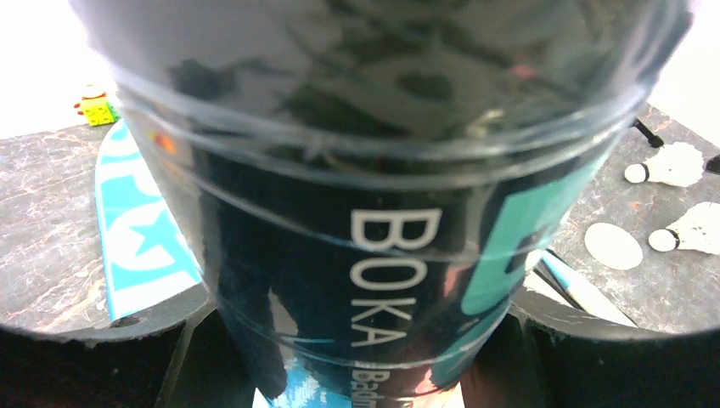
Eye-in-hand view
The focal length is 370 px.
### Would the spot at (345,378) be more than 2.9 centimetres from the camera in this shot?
Yes

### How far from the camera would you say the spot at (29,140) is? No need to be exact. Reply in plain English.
About 51 centimetres.

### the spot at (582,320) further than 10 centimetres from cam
No

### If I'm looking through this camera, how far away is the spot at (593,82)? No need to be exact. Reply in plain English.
Around 4 centimetres.

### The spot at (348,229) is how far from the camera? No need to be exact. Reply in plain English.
About 5 centimetres.

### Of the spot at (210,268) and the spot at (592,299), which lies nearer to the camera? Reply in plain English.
The spot at (210,268), I think.

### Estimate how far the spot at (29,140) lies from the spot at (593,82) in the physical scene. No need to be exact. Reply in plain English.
~68 centimetres

